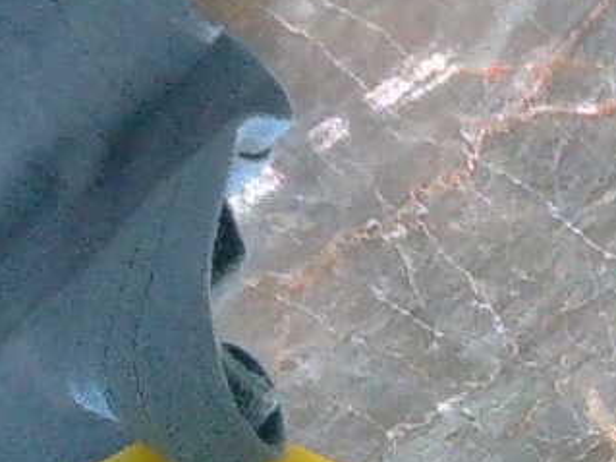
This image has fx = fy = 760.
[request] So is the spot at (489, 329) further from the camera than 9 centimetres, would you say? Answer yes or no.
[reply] yes
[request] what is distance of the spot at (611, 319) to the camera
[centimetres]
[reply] 19.0 centimetres
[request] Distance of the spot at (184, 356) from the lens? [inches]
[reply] 3.1 inches
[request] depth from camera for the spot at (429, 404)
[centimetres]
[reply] 19.3 centimetres
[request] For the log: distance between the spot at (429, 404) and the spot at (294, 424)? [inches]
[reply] 1.3 inches
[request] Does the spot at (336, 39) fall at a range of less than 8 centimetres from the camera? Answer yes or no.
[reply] no
